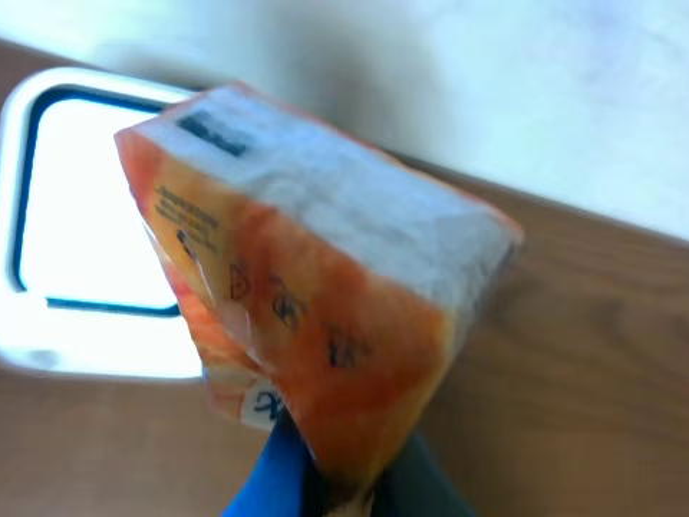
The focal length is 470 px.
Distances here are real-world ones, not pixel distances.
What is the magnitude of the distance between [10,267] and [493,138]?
0.299 m

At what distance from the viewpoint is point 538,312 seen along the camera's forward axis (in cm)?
33.1

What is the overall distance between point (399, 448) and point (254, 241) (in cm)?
3.5

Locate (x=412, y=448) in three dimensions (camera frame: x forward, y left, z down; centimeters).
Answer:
(6.5, -1.0, 2.7)

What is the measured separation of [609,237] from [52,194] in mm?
377

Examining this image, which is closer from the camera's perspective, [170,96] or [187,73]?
[170,96]

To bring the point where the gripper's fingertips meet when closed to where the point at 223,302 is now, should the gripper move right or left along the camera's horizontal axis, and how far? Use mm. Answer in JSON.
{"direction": "left", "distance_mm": 17}

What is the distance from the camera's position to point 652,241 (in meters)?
0.387

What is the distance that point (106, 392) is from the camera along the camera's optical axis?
230mm

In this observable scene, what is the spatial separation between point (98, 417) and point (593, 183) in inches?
14.67

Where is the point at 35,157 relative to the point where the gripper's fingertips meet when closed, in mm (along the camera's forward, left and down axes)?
(73, 112, -72)

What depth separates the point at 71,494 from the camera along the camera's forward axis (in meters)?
0.215

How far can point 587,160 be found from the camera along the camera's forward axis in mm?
360

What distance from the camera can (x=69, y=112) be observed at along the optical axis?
0.175 meters

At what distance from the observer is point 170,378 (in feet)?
0.791

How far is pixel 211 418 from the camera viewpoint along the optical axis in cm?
24.3

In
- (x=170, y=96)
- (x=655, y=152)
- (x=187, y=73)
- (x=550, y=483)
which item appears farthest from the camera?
(x=655, y=152)

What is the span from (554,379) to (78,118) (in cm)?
31.7

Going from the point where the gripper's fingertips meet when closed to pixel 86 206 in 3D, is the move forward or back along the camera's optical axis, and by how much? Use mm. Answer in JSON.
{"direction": "forward", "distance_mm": 79}

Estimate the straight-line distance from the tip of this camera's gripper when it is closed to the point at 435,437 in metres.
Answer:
0.209

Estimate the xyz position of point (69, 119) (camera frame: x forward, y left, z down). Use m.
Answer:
(0.174, 0.105, -0.053)

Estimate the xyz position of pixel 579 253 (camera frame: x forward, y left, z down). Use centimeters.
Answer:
(35.7, -17.9, -0.4)

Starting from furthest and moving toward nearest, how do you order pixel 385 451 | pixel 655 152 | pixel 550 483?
pixel 655 152 > pixel 550 483 > pixel 385 451

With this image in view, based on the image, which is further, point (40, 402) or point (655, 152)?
point (655, 152)

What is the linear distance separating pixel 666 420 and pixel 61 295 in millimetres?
397

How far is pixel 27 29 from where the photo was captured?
9.97 inches
